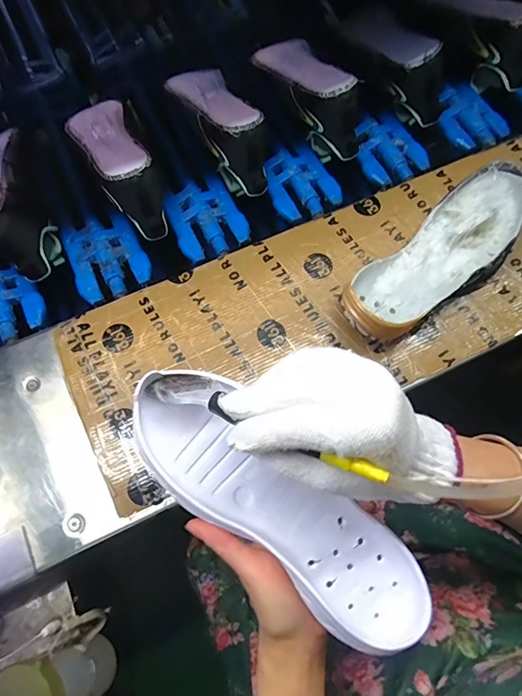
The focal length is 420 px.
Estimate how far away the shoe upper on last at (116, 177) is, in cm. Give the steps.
Endpoints: (87, 108), (166, 236)
Physical size ≈ 19.2 cm
Size in the image = √((166 - 87)² + (236 - 108)²) = 150 px
Distance from the camera = focal length · physical size / size in the image = 420 · 19.2 / 150 = 53.8 cm
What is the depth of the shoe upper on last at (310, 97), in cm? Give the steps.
Endpoints: (275, 43), (356, 156)
Physical size ≈ 18.6 cm
Size in the image = √((356 - 275)² + (156 - 43)²) = 139 px
Distance from the camera = focal length · physical size / size in the image = 420 · 18.6 / 139 = 56.2 cm
